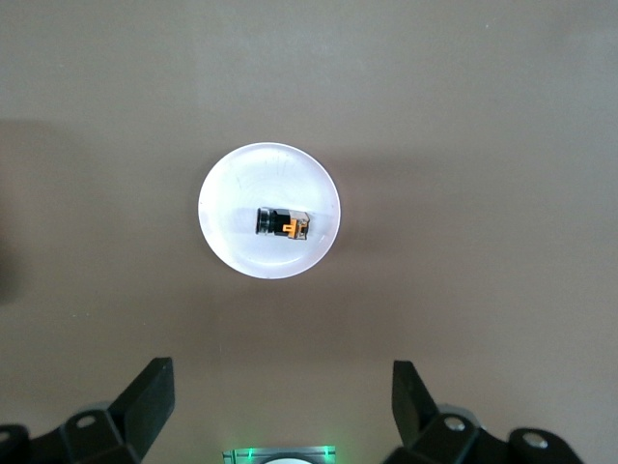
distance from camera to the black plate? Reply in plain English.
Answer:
I don't see the black plate anywhere in the frame.
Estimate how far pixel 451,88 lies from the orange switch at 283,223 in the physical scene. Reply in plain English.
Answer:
I get 26.6 cm.
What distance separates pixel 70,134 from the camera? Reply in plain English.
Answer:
Its depth is about 46.7 cm.
